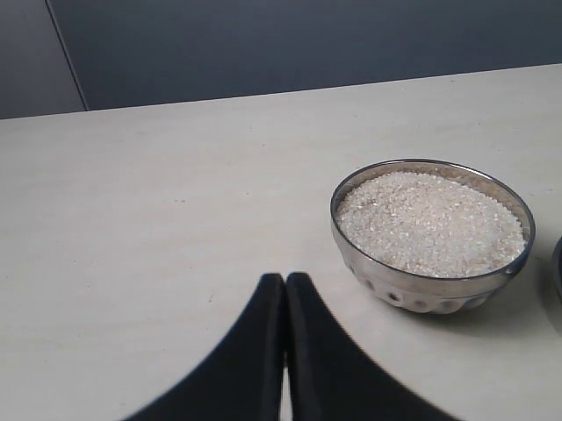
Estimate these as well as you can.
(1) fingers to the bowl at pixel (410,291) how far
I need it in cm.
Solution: That's about 17.4 cm.
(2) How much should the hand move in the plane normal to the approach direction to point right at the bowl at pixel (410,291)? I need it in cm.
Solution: It's 8.0 cm to the right and 8.2 cm down.
